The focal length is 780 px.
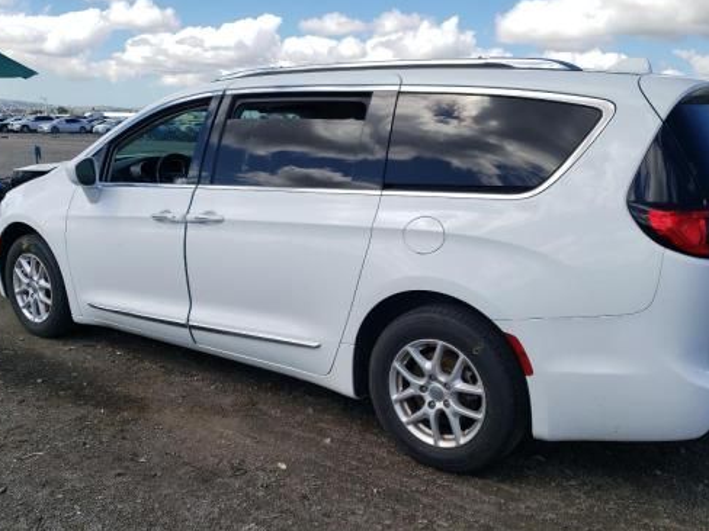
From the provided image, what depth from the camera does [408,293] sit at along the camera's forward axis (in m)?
3.62

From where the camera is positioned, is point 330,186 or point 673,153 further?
point 330,186

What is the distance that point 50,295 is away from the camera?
5.51 metres

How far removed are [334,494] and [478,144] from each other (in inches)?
66.1

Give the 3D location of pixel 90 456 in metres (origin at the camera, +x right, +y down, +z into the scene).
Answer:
(-1.27, 0.92, 3.81)

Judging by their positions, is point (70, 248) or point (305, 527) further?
point (70, 248)

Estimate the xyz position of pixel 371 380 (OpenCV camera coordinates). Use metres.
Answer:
(0.08, 0.56, 3.78)

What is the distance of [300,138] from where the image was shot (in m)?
4.08

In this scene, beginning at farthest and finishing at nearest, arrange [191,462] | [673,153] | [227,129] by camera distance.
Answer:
[227,129]
[191,462]
[673,153]

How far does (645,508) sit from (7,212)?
15.3 ft

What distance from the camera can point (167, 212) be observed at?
4.53m

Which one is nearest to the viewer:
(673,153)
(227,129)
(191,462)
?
(673,153)

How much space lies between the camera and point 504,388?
10.9 feet

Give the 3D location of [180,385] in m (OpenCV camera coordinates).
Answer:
(-1.05, 0.73, 4.77)

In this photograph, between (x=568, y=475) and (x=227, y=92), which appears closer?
(x=568, y=475)

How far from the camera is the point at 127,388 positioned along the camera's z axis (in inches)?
186

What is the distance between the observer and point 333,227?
12.5ft

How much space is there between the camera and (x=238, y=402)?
450 cm

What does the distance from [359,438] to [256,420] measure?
0.61 metres

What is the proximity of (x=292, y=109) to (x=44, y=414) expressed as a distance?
2142mm

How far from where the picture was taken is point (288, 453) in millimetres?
3847

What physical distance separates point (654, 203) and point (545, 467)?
1.40 metres

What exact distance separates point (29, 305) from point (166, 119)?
190 cm
